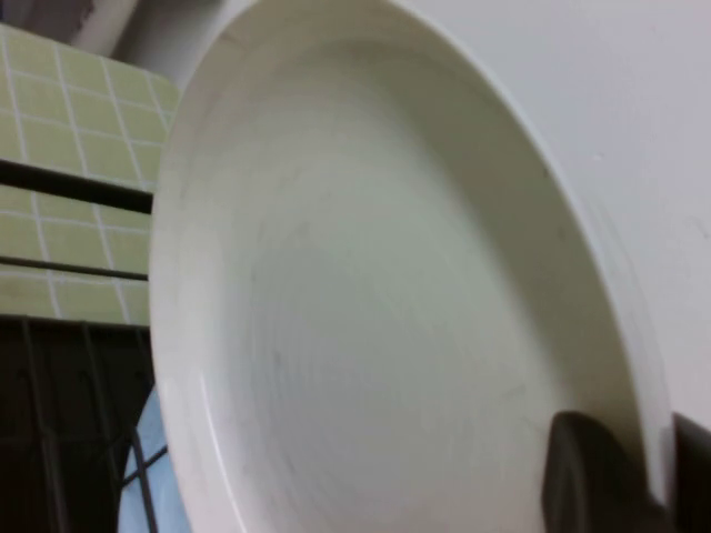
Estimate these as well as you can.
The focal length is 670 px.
**Question:** What distance separates the spot at pixel (141, 199) from the camera? Give it in centimeters.
**Answer:** 29

**Question:** What distance separates the spot at pixel (641, 93) from the camera? Give it in centimeters.
**Answer:** 34

**Question:** What distance separates the spot at pixel (89, 102) from the camera? Give it in centimeters.
**Answer:** 49

**Question:** What distance separates the spot at pixel (606, 194) from the camera? Give it in centimeters.
**Answer:** 35

**Question:** What distance separates the spot at pixel (609, 454) from the camera? Give it in centimeters.
**Answer:** 10

**Question:** What distance separates the spot at pixel (28, 203) from the camera? Give it in centimeters.
**Answer:** 40

**Question:** Report the depth value at the spot at pixel (129, 391). Give it in centimeters.
**Answer:** 36

